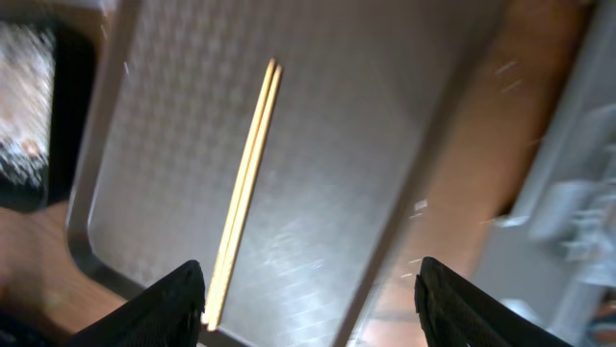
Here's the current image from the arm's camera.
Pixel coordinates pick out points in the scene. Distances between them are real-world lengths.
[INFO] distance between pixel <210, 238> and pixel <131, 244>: 91mm
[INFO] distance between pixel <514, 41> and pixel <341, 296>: 230mm
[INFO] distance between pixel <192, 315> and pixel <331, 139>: 186mm
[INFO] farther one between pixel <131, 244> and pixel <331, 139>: pixel <131, 244>
